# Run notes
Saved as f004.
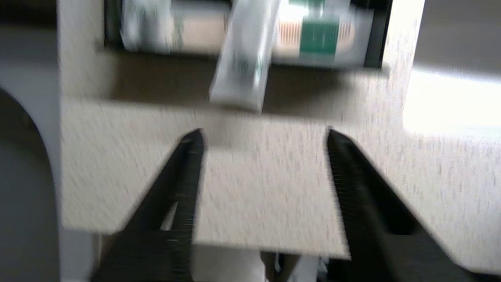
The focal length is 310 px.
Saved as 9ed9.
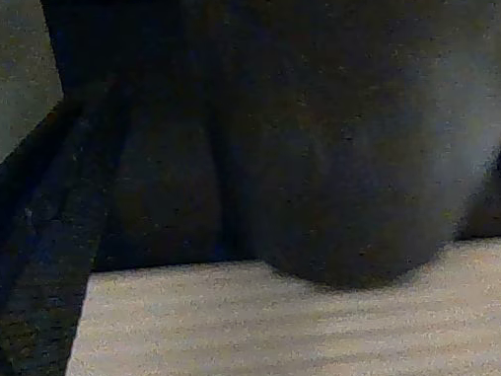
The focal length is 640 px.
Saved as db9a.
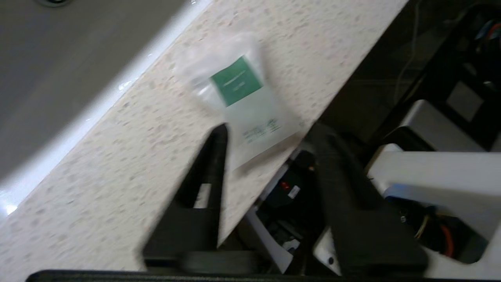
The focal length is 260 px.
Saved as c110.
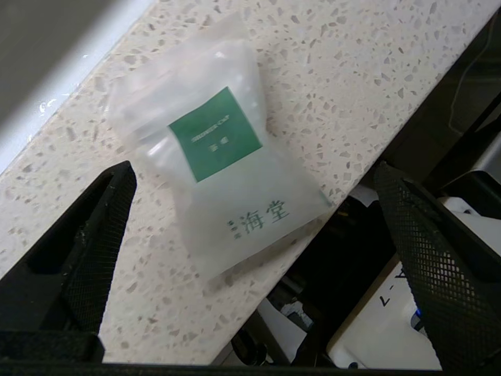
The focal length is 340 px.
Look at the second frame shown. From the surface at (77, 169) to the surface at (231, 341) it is 3 inches.
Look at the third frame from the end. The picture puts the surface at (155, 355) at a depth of 6 inches.
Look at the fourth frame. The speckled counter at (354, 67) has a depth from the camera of 7 inches.
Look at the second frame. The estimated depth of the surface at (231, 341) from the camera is 6 inches.
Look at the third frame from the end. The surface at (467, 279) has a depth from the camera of 6 inches.
